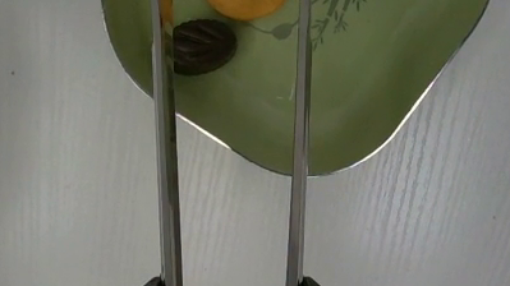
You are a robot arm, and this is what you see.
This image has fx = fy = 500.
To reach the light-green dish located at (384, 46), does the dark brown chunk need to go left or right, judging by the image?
Right
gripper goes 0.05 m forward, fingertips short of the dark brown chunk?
Yes
